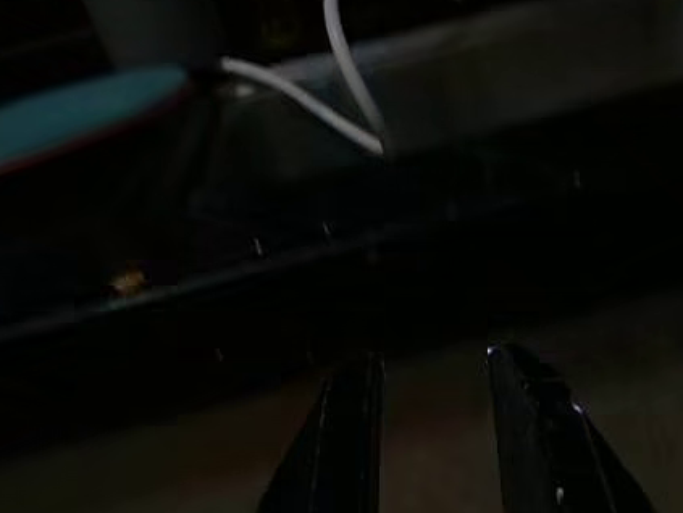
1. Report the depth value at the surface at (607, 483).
7.3 cm.
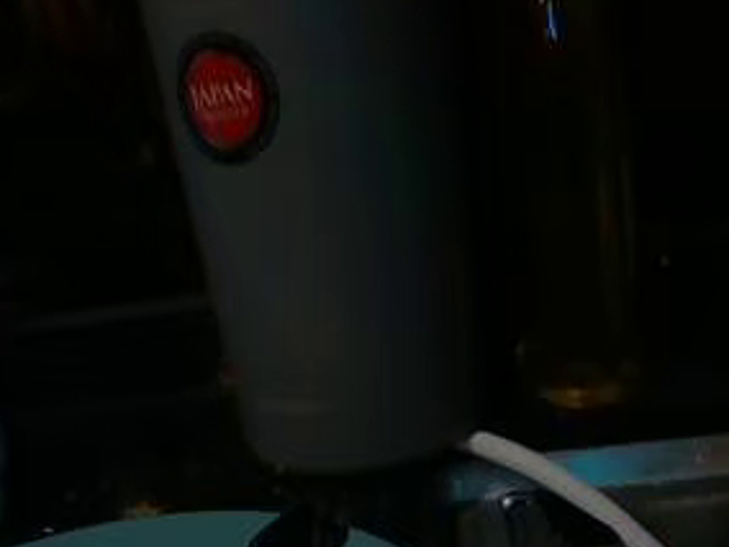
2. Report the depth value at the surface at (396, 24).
40.5 cm.
